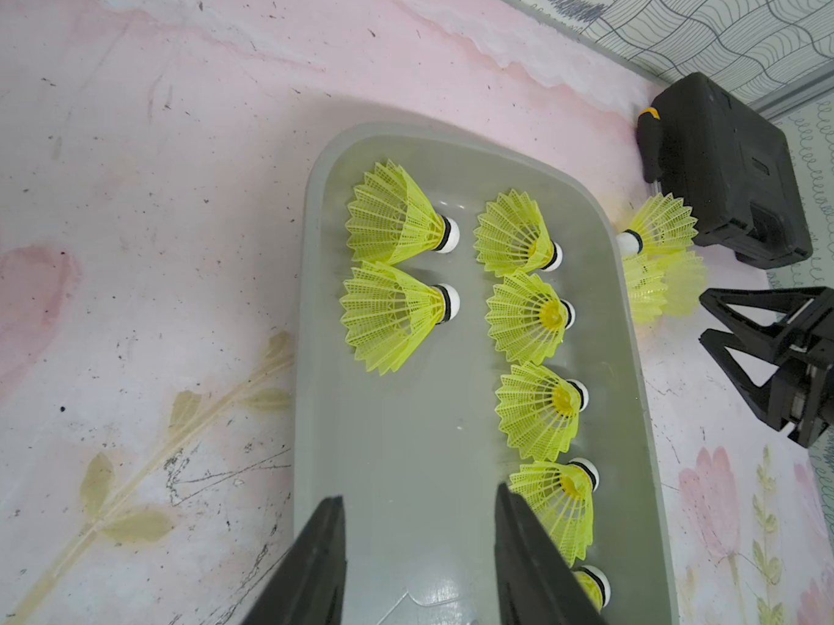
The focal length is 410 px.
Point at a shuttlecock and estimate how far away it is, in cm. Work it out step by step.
Position in the image: (395, 309)
Edges: (377, 368), (408, 275)
Size in the image = √((408 − 377)² + (368 − 275)²) = 98 px
Real size ≈ 5.7 cm
Depth = focal length × real size ÷ size in the image = 410 × 5.7 ÷ 98 = 23.8 cm
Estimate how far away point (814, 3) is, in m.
0.505
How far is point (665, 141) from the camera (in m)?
0.509
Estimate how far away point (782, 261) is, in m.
0.545
